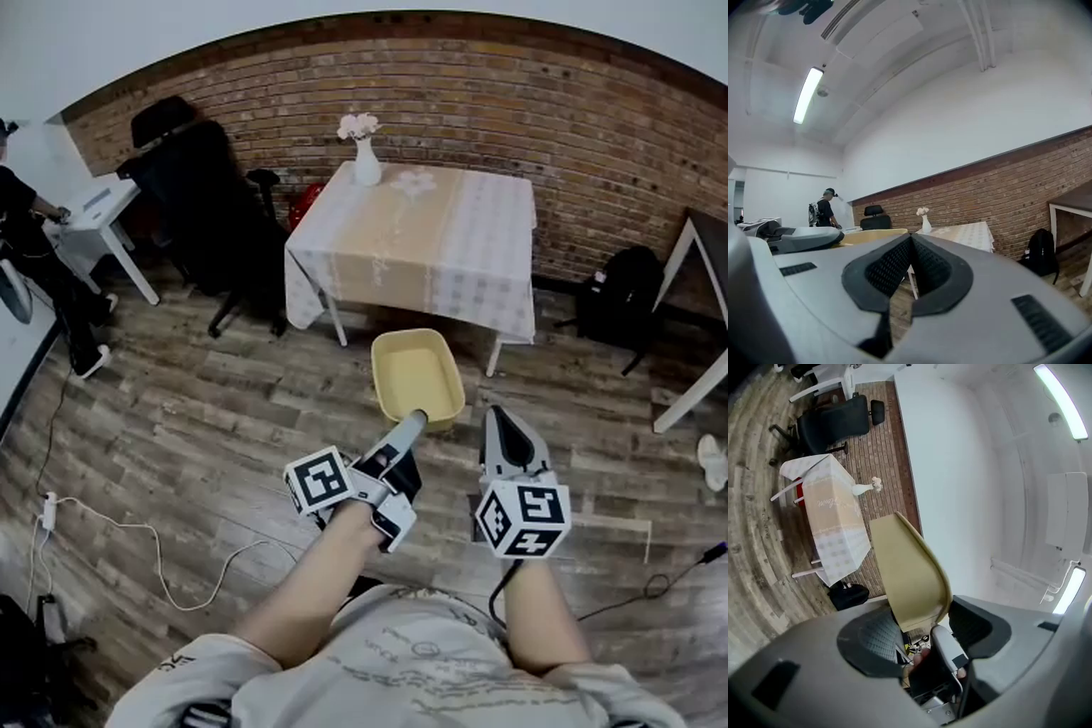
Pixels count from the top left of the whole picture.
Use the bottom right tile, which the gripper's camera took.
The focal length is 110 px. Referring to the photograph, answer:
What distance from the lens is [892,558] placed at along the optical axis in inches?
3.73

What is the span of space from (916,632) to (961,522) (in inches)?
96.04

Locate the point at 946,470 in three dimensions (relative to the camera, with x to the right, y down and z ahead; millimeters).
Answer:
(480, -1031, 1233)

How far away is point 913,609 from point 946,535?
1.509 metres

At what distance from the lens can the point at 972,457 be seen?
122.5 centimetres

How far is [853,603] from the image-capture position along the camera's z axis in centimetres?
136.3

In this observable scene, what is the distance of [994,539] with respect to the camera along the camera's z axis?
1.709 metres

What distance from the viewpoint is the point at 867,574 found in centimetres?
154.9

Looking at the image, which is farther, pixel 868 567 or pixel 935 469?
pixel 868 567

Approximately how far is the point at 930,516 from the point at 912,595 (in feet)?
4.528

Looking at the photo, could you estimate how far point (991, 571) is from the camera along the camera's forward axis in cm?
192.4

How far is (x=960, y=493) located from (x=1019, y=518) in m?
1.248

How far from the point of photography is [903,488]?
1.342 metres

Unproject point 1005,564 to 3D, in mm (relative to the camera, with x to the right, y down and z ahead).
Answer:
(1752, 359, 1527)

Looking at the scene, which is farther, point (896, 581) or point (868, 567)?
point (868, 567)

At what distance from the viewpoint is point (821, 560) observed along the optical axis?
25.33 inches

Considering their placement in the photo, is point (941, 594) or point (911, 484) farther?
point (911, 484)
